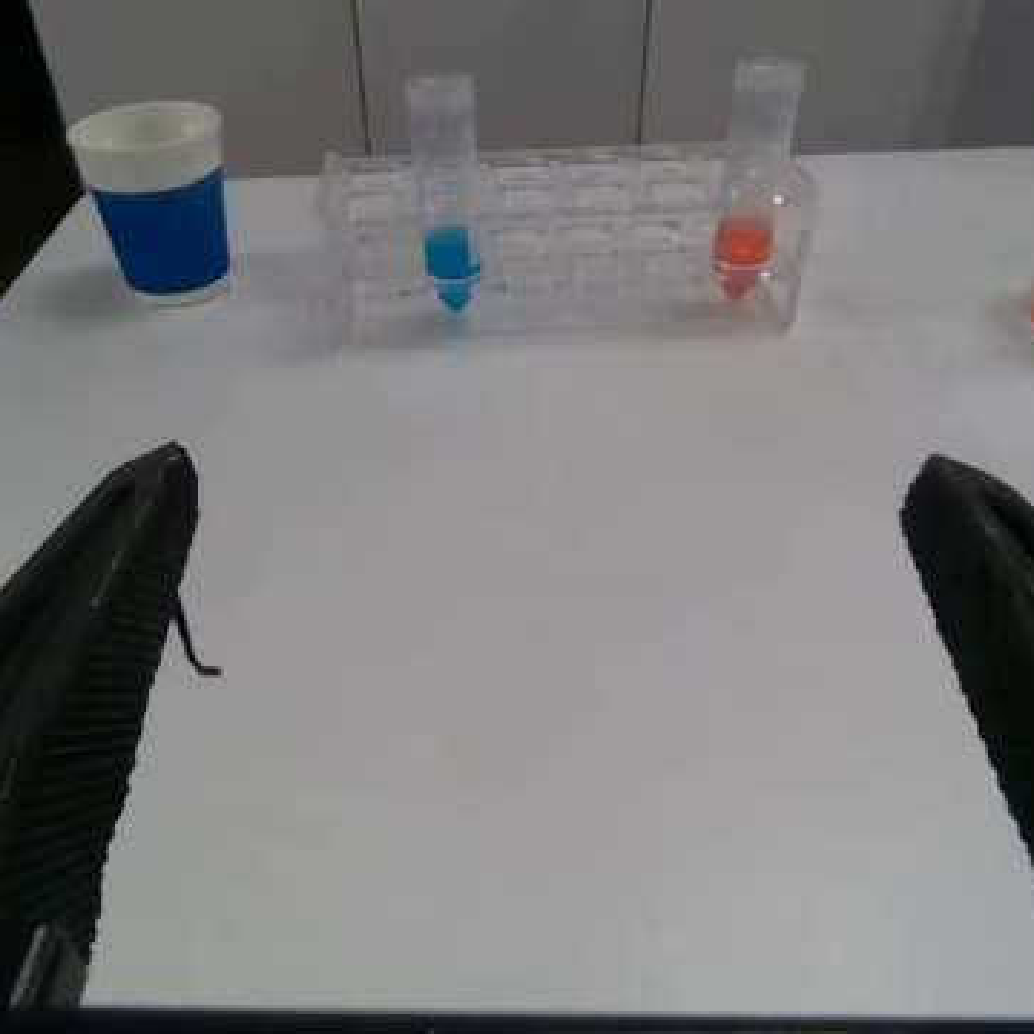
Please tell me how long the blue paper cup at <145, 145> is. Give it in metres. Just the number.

0.107

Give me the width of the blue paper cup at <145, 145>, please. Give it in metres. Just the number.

0.063

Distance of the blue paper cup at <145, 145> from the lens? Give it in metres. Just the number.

0.454

